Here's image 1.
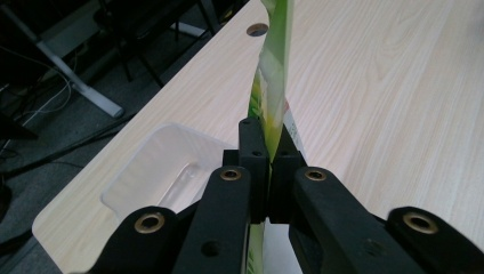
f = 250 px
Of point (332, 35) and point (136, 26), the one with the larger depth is point (136, 26).
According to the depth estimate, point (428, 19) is 19in from the camera.
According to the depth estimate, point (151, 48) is 70in from the camera.
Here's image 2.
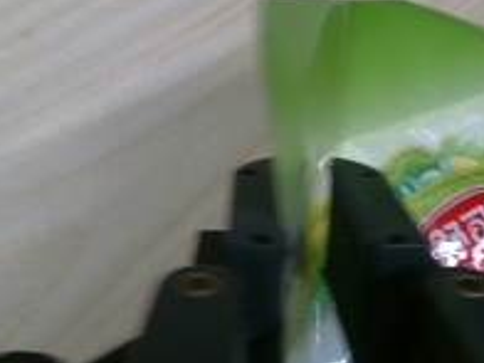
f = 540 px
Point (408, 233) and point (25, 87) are 5in apart.
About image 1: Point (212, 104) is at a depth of 18in.
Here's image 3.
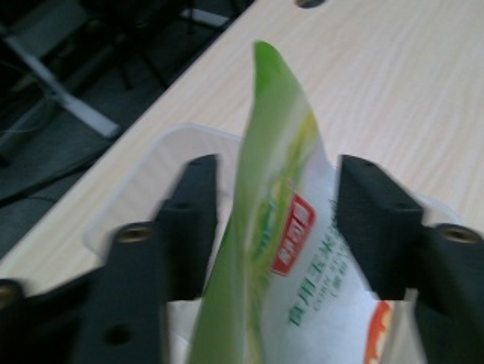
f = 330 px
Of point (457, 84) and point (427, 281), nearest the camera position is point (427, 281).
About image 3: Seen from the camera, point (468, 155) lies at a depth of 12in.
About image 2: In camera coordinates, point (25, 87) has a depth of 6in.
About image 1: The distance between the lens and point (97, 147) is 55in.
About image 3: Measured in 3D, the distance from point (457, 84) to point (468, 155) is 4in.
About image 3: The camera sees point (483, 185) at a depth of 11in.
